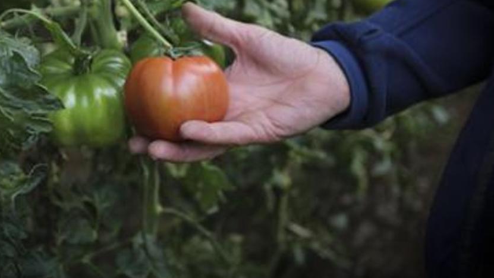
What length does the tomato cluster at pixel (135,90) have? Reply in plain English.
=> The overall length of the tomato cluster at pixel (135,90) works out to 0.140 m.
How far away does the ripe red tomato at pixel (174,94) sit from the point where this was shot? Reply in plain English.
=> The distance between the camera and the ripe red tomato at pixel (174,94) comes out to 0.886 m.
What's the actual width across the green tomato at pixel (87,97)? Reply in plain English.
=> Measured across, the green tomato at pixel (87,97) comes to 0.070 m.
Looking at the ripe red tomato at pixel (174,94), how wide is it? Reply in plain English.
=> The real-world width of the ripe red tomato at pixel (174,94) is close to 0.082 m.
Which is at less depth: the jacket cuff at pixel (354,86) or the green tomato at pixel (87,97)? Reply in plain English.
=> For the jacket cuff at pixel (354,86) versus the green tomato at pixel (87,97), closer to the camera is the green tomato.
